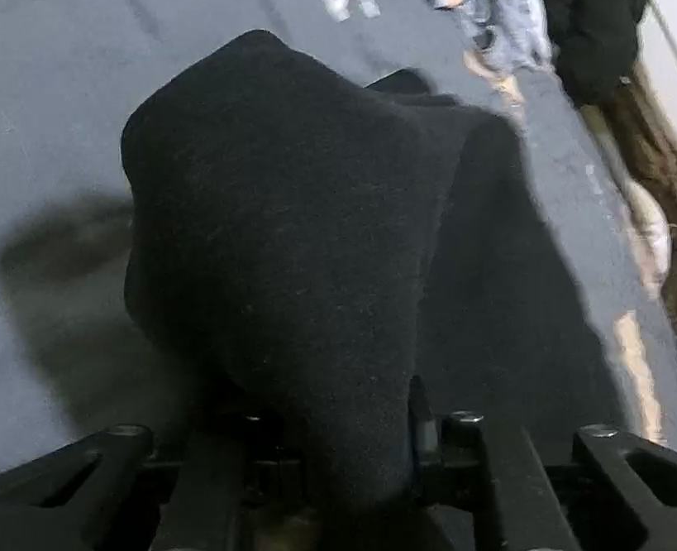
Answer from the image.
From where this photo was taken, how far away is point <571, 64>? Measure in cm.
117.3 cm.
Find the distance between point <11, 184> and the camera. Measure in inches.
5.4 in.
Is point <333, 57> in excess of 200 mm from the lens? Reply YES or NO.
YES.
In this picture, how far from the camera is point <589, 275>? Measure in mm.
708 mm.
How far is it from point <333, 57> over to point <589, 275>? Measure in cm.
51.6 cm.
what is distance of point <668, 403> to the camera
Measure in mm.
960 mm.
